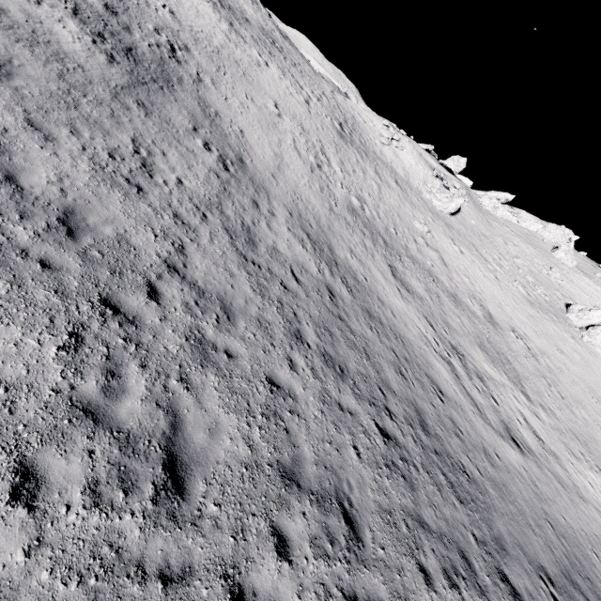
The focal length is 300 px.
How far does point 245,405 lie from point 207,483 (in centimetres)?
178

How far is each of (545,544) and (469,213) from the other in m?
39.6

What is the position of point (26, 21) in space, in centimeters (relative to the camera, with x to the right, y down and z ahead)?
(-914, -933, 1003)

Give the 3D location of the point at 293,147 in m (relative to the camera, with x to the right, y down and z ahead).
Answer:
(-0.49, -10.54, 20.75)

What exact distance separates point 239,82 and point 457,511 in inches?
1012

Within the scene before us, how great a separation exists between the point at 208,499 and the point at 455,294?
78.5 feet

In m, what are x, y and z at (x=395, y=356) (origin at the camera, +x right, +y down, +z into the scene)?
(4.17, 2.45, 13.16)

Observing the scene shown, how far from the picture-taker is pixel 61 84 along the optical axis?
9500 millimetres

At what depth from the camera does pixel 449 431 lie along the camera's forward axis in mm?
11945

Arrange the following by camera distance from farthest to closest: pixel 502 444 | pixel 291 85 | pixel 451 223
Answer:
pixel 451 223
pixel 291 85
pixel 502 444

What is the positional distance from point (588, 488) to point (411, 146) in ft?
129

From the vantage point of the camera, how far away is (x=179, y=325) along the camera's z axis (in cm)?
707

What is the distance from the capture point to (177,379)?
20.3 feet

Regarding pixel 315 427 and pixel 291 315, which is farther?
pixel 291 315

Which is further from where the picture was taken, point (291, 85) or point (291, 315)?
point (291, 85)

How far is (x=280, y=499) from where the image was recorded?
5.98 m

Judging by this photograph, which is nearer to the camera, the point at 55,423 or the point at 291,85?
the point at 55,423

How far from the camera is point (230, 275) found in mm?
9398

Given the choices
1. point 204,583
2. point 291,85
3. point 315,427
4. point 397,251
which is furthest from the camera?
point 291,85

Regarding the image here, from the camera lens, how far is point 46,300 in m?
5.52

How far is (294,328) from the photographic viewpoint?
9.82m

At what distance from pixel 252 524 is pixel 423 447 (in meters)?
6.97

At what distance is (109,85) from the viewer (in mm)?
11047
